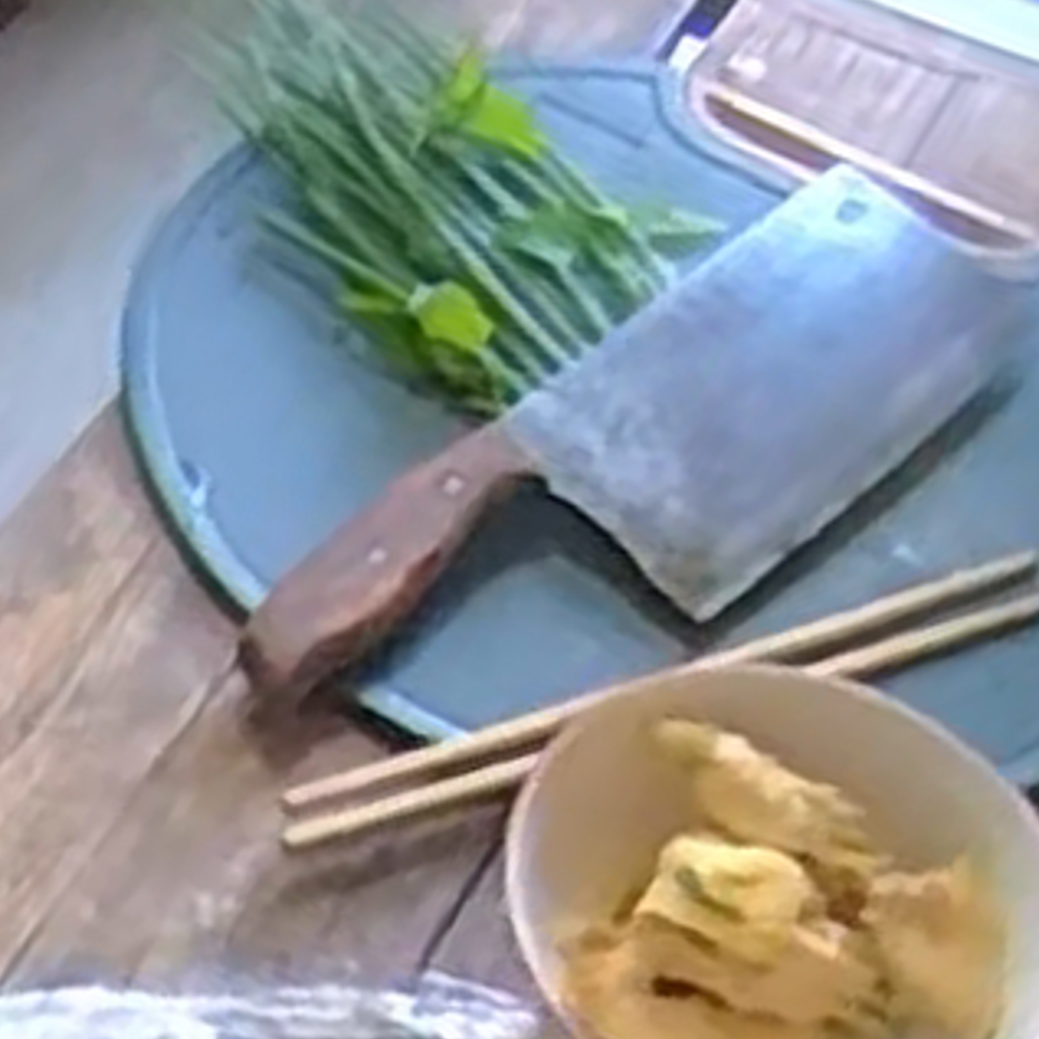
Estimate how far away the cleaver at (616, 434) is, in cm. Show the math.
Edges: (279, 706), (943, 228)
Real size ≈ 26.0 cm
Size in the image = √((943 − 279)² + (706 − 228)²) = 818 px
Focal length ≈ 2470 px
Depth = focal length × real size ÷ size in the image = 2470 × 26.0 ÷ 818 = 78.5 cm
